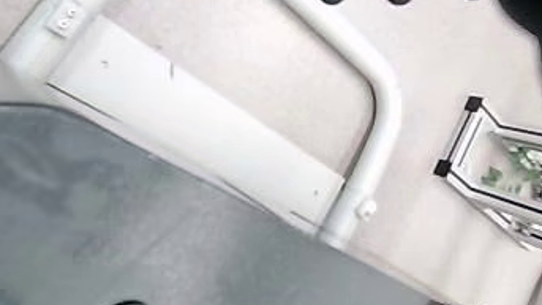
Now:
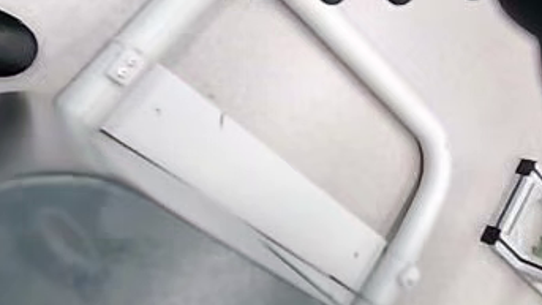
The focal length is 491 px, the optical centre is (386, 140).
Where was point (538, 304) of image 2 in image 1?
[488, 228]
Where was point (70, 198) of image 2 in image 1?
[24, 125]
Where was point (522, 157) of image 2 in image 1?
[470, 94]
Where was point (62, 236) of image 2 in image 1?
[21, 158]
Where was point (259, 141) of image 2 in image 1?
[212, 89]
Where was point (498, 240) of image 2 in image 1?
[449, 173]
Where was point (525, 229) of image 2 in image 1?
[474, 161]
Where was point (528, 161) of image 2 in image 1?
[476, 98]
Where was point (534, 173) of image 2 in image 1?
[482, 108]
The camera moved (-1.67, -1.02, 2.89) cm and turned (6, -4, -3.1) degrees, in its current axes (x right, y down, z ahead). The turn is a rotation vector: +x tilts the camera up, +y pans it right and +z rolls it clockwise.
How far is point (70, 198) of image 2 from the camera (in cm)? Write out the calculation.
Same point in image 1: (24, 125)
Lens distortion: small
Without the rotation = (24, 125) rotated by (-6, 4, 3.1) degrees = (74, 158)
Parallax in y = 158 - 198 = -40 px
Pixels from centre = 158 - 140 = 18 px
Depth = (focal length × move down - pixels from centre × move ahead) / parallax = (491 × (-1.02) - 18 × 2.89) / (-40) = (-500.82 - 52.02) / (-40) = -552.84 / (-40) = 13.8 cm
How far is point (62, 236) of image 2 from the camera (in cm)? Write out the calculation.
Same point in image 1: (21, 158)
Lens distortion: small
Without the rotation = (21, 158) rotated by (-6, 4, 3.1) degrees = (68, 190)
Parallax in y = 190 - 236 = -46 px
Pixels from centre = 190 - 140 = 50 px
Depth = (focal length × move down - pixels from centre × move ahead) / parallax = (491 × (-1.02) - 50 × 2.89) / (-46) = (-500.82 - 144.5) / (-46) = -645.32 / (-46) = 14.0 cm
